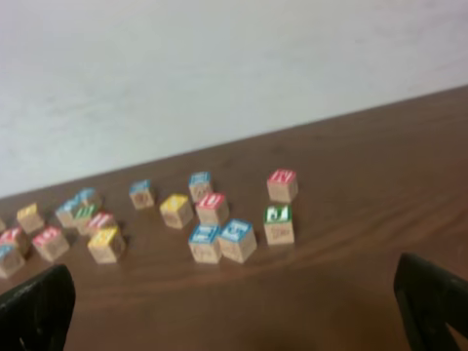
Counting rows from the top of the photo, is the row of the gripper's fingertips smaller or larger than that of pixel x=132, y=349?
smaller
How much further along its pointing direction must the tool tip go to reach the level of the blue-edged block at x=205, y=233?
22.2 cm
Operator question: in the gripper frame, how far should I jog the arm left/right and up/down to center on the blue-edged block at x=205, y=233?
left: 2.6 cm / down: 13.6 cm
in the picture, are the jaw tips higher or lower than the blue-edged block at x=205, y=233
lower
